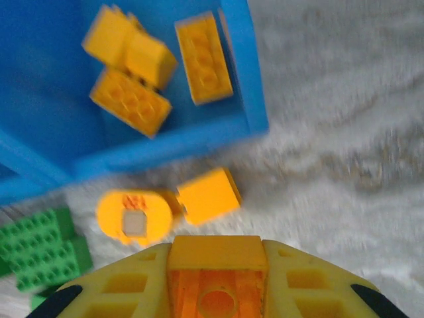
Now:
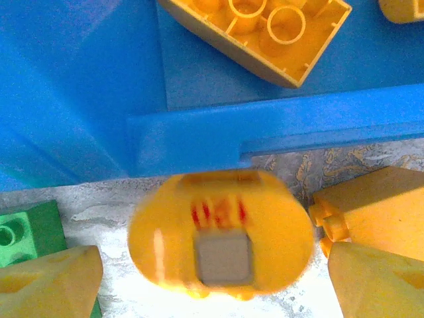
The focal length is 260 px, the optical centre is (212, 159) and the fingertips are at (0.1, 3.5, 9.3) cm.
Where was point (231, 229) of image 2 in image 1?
[138, 210]
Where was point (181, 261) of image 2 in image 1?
[117, 223]
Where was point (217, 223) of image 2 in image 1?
[133, 207]
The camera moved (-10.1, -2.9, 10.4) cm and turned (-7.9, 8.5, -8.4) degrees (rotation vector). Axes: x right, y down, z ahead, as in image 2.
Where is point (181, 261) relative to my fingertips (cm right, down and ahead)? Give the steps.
In image 1: (117, 223)
Lens distortion: small
Corrected for the turn = (117, 223) rotated by (7.9, -8.5, 8.4) degrees = (67, 171)
Shift in x = 67 - 181 = -114 px
Pixels from centre = 67 - 212 = -145 px
Depth = (focal length * move right - pixels from centre * move ahead) / shift = (260 * (-10.1) - (-145) * 10.4) / (-114) = (-2626 - (-1508)) / (-114) = -1118 / (-114) = 9.8 cm
Right of the camera = (x - centre x) * depth / focal length = (181 - 212) * 9.8 / 260 = -1.2 cm
Down from the camera = (y - centre y) * depth / focal length = (261 - 159) * 9.8 / 260 = 3.8 cm
Offset = (right, down, depth) - fingertips = (-1.2, 3.8, 9.8) - (0.1, 3.5, 9.3) = (-1.3, 0.3, 0.5) cm
Would the fingertips close on that exact spot? yes
